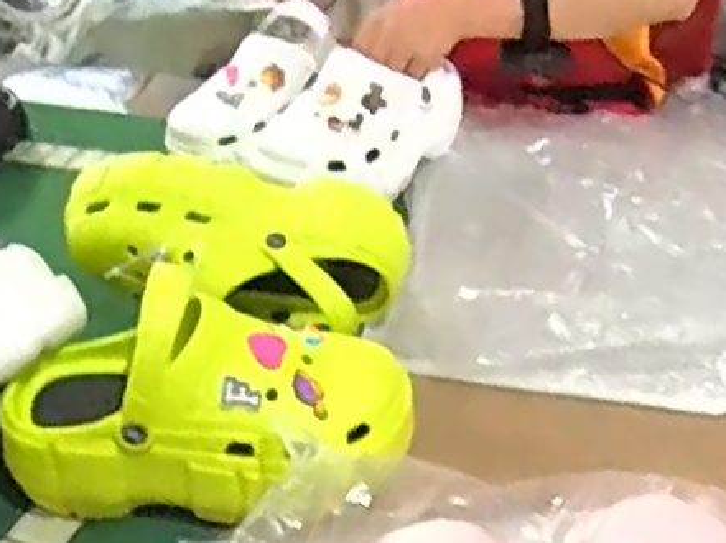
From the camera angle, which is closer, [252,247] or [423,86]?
[252,247]

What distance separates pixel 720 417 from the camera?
676mm

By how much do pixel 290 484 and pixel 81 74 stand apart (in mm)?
850

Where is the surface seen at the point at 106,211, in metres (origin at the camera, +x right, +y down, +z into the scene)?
(-0.183, -0.043, 0.721)

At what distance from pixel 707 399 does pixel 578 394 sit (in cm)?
8.4

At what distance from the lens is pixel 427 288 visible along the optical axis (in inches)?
31.03

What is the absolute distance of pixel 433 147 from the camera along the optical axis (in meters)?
0.92

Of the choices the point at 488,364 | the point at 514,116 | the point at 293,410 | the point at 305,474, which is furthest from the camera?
the point at 514,116

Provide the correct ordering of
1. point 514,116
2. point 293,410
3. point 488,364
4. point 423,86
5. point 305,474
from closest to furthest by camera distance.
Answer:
point 305,474 → point 293,410 → point 488,364 → point 423,86 → point 514,116

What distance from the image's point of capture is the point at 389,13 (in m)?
0.89

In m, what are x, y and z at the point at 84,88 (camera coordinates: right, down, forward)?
(-0.335, -0.221, 1.224)

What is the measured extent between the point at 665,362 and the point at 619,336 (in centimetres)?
3.5

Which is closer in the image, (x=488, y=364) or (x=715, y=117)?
(x=488, y=364)

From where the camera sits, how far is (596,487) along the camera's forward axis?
1.959ft

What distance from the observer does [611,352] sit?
0.70 meters

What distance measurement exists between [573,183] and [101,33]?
2.260 ft

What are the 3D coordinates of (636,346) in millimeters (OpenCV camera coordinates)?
(188, 52, 696)

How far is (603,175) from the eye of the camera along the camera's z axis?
2.924ft

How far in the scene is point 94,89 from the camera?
1223 mm

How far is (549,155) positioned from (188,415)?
18.57 inches

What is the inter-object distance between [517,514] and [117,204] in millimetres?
354

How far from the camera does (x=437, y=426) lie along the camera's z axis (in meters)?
0.70

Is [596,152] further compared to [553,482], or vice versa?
[596,152]
